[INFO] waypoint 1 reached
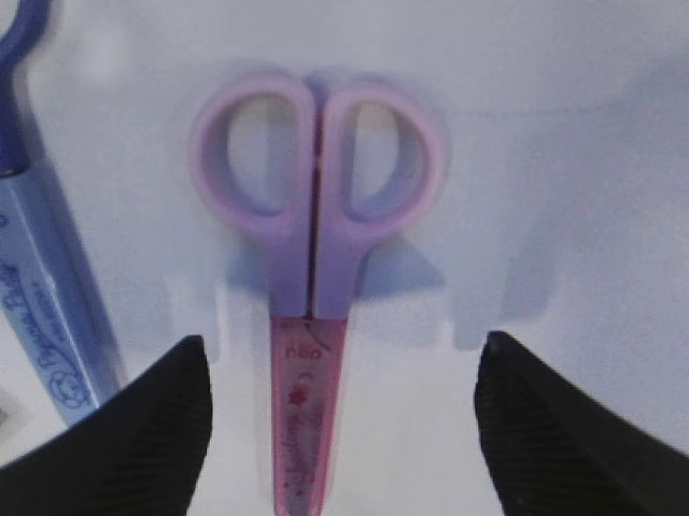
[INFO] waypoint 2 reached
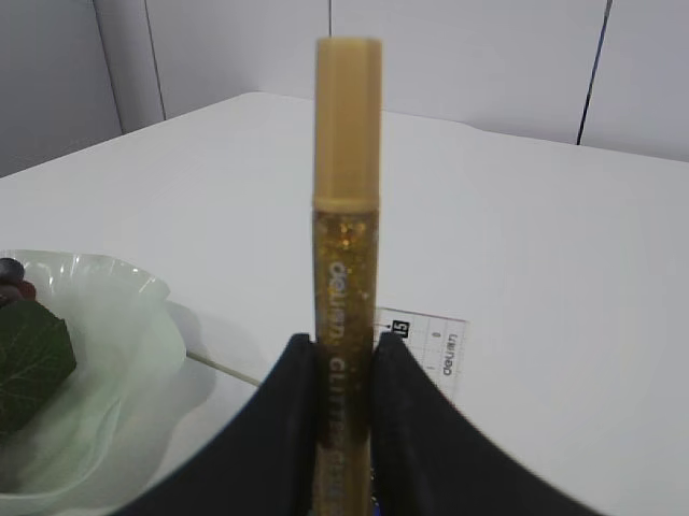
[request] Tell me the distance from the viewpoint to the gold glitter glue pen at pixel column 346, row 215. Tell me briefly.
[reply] Around 4.0 inches.
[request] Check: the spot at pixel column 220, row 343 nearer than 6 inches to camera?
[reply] no
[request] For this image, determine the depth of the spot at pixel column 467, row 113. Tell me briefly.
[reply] Maybe 31.6 inches.
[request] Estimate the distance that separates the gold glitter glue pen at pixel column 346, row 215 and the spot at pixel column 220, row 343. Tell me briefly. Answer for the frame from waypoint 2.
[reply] About 11.4 inches.
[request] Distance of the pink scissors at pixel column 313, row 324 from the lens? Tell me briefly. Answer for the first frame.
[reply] Close to 4.9 inches.
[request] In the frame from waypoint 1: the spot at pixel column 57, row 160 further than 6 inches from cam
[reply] no
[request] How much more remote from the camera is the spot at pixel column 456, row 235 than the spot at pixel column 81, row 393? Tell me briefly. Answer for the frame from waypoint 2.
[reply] Around 7.0 inches, I think.
